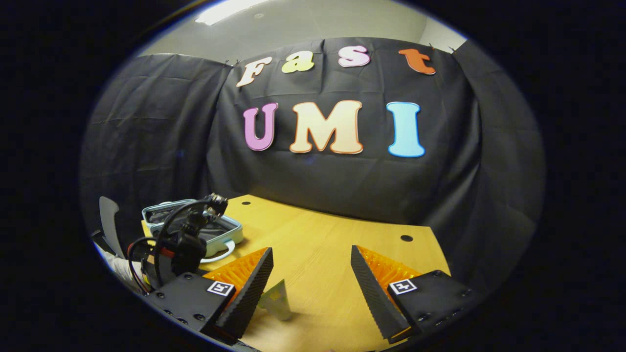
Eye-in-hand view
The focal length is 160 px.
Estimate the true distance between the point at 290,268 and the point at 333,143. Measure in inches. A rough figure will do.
25 inches.

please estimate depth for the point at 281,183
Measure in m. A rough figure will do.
0.87 meters.

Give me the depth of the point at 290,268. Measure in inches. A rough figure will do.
15 inches.

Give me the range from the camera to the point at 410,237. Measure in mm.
523 millimeters.

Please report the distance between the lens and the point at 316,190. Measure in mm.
799 millimeters.

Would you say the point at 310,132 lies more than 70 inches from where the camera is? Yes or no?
No.

